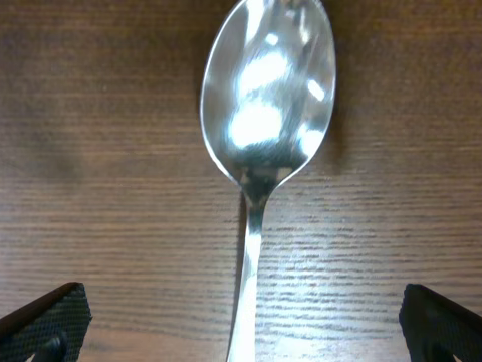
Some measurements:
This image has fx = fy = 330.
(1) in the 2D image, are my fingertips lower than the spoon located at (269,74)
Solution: Yes.
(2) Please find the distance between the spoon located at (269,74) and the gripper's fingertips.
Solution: The fingertips are 6.5 centimetres from the spoon located at (269,74).
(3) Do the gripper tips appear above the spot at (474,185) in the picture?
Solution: No.
